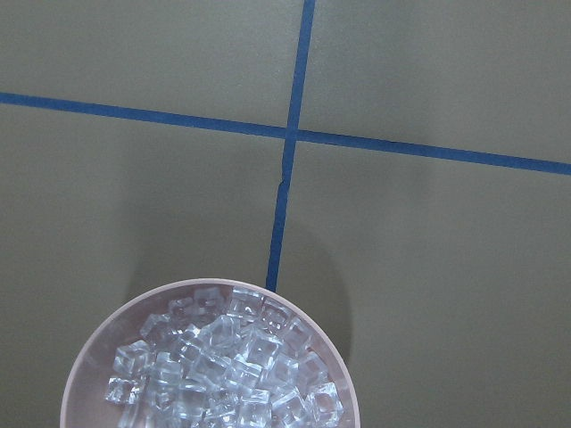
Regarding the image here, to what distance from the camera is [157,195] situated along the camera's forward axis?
37.6 cm

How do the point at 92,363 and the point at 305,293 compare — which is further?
the point at 305,293

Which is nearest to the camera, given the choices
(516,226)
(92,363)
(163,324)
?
(92,363)

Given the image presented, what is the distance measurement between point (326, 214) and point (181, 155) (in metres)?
0.142

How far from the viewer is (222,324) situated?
31.6 cm

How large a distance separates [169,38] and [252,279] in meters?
0.233

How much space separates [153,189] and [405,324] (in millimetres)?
259

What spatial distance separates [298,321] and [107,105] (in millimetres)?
259

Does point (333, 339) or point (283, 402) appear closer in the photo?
point (283, 402)

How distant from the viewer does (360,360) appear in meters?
0.371

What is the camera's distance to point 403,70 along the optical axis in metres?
0.374

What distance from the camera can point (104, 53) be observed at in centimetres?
37.9

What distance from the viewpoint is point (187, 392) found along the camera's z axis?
0.315 m

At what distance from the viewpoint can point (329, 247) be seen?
37.3cm

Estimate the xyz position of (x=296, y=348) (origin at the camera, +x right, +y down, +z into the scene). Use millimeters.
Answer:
(8, 105, 319)

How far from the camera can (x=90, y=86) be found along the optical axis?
0.379m

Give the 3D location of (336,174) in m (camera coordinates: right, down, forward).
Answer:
(0.045, -0.035, 0.374)

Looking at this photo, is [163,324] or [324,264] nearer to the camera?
[163,324]

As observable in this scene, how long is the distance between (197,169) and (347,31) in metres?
0.186

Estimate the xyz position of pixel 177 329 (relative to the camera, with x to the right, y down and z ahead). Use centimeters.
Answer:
(-8.7, 9.3, 32.8)

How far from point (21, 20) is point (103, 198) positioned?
0.601 feet

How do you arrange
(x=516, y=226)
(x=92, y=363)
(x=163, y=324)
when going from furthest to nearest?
(x=516, y=226) > (x=163, y=324) > (x=92, y=363)

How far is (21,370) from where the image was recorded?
0.375 meters
